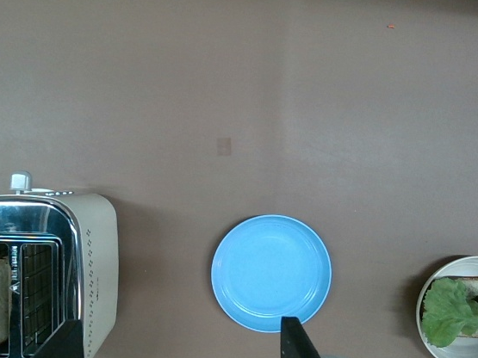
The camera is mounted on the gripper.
Ranked by vertical place in the image, with rank 1 nearest the top edge, which of the toaster or the green lettuce leaf has the higher-numbered rank?
the green lettuce leaf
Swinging the camera right or left would put the green lettuce leaf farther from the centre of view. Which is it?
left
Suppose something hits the toaster on the side opposite the green lettuce leaf. Does the toaster move left or right in the image?
right
